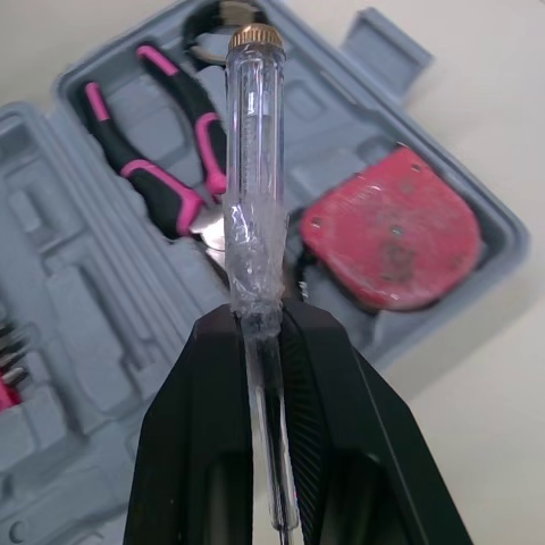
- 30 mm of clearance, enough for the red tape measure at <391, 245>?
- Nope
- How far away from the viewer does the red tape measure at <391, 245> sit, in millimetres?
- 165 mm
